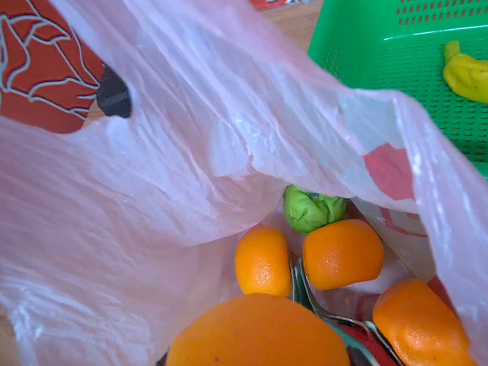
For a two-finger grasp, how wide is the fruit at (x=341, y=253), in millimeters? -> 77
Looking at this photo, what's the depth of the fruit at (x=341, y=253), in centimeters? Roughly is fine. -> 25
